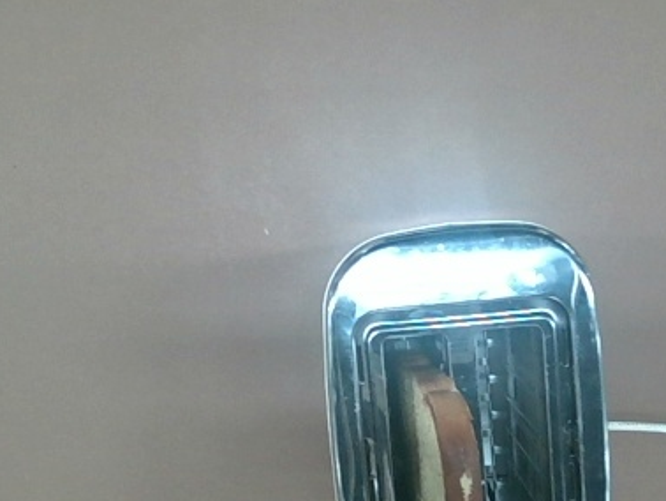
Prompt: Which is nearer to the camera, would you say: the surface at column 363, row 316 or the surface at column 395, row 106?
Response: It looks like the surface at column 363, row 316 is nearer.

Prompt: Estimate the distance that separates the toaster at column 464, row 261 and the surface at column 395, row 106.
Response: Around 22.3 cm.

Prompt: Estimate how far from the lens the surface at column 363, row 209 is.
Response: The depth is 55.6 cm.

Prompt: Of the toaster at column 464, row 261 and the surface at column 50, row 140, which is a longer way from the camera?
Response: I think the surface at column 50, row 140.

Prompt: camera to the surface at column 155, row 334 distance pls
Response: Approximately 56.7 cm.

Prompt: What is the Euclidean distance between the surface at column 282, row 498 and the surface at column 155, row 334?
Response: roughly 17.4 cm

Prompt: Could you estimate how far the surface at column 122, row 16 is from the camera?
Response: Looks like 56.9 cm.

